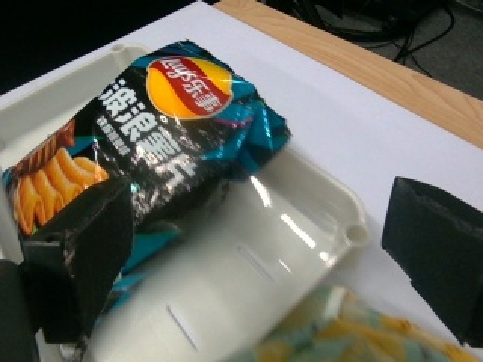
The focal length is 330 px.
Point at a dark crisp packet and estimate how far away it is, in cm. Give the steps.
Location: (178, 131)
Endpoints: (19, 223), (249, 83)
Apparent span = √((249 − 19)² + (223 − 83)²) = 269 px
Real span ≈ 17.7 cm
Depth = focal length × real span / apparent span = 330 × 17.7 / 269 = 21.7 cm
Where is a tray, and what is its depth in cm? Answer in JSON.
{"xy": [230, 279], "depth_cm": 22.7}
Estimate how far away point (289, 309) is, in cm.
20.8
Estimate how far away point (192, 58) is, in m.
0.231
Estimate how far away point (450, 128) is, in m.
0.308
